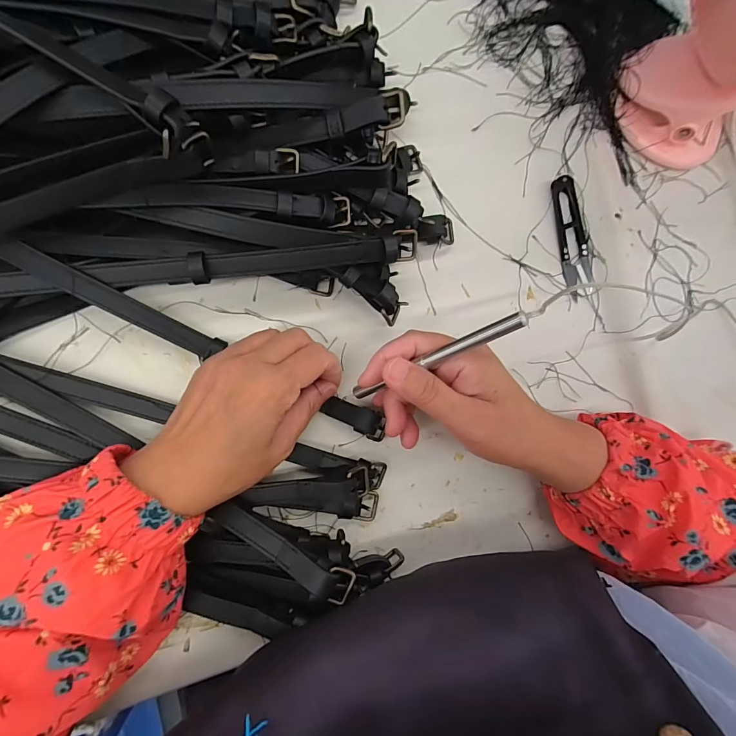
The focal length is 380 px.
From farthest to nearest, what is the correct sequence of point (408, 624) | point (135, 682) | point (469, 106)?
1. point (469, 106)
2. point (135, 682)
3. point (408, 624)

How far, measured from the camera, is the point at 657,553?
24.8cm

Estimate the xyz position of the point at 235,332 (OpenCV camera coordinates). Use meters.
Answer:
(-0.098, -0.026, 0.285)

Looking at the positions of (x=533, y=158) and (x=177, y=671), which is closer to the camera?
(x=177, y=671)

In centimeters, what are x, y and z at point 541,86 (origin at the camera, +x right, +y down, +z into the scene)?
(14.5, -23.6, 32.2)

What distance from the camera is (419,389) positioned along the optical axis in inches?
9.01

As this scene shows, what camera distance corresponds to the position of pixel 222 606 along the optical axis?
250 millimetres

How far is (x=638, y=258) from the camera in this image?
1.065 feet

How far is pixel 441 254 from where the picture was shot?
1.030 feet

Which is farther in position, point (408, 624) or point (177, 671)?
point (177, 671)

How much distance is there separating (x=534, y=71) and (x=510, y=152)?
0.069 m

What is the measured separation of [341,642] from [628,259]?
0.351m

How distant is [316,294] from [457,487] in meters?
0.189

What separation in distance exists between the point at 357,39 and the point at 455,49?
0.345 ft

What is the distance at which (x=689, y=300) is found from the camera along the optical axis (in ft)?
1.096

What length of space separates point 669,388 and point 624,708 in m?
0.253

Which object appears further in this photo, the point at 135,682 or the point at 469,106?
the point at 469,106

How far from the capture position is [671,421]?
32.6 centimetres

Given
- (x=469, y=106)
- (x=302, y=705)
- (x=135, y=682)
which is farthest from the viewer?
(x=469, y=106)

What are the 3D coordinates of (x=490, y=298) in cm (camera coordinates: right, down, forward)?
(10.2, -5.8, 31.9)

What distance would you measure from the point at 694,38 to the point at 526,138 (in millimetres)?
132

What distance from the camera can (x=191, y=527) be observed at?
0.712 ft

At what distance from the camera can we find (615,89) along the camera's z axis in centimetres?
32.4
